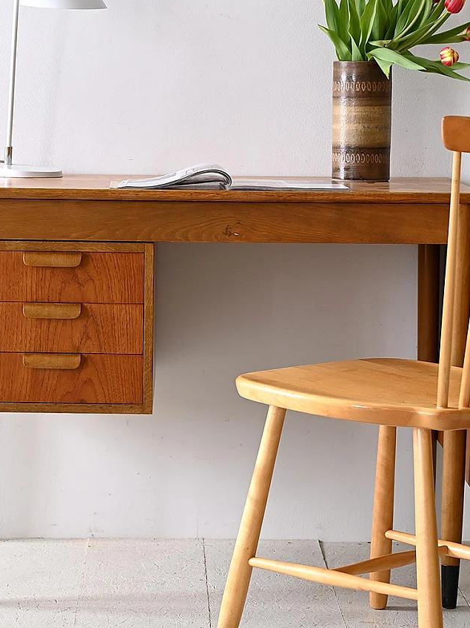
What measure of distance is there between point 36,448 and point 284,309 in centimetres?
62

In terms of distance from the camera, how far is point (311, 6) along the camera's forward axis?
8.43 ft

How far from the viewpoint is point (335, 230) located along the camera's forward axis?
217 centimetres

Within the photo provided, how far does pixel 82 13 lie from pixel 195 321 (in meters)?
0.69

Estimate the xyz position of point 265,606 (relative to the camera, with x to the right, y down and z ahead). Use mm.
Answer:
(57, 548, 2289)

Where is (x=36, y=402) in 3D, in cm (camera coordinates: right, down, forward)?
(-36, 16, 222)

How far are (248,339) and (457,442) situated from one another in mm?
601

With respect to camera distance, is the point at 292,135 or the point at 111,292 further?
the point at 292,135

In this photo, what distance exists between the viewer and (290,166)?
2.60m

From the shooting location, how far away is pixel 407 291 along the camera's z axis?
2.66 meters

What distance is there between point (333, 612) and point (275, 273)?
744mm

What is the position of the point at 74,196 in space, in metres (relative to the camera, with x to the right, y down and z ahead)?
(-0.28, -0.21, 2.15)

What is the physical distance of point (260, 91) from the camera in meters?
2.59

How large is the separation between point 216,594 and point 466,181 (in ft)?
3.34

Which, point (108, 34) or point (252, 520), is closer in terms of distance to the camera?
point (252, 520)

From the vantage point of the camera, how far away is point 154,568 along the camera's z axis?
2480 mm

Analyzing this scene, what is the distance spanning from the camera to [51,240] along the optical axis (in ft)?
7.14

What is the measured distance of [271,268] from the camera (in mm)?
2635

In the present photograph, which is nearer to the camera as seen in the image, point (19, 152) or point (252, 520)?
point (252, 520)

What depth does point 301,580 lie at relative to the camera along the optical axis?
8.10 ft

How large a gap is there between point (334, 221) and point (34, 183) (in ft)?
1.83
